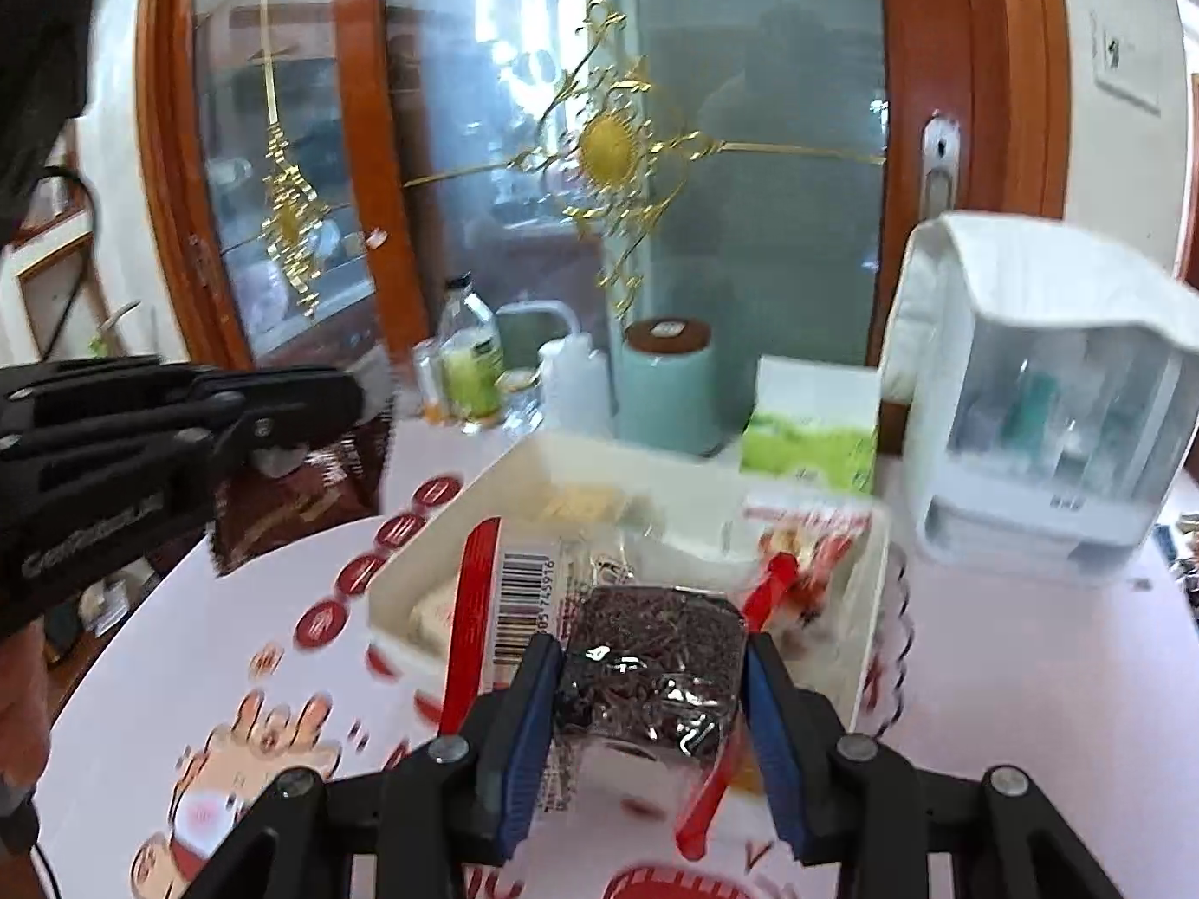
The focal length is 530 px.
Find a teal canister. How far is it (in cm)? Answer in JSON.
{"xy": [670, 407], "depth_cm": 52.4}
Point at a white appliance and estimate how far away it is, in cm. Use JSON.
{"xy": [1054, 364], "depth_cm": 29.8}
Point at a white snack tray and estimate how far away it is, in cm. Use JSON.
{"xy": [698, 496], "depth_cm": 42.9}
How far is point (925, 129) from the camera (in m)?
0.356
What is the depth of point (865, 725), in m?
0.320
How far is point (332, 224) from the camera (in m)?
0.673
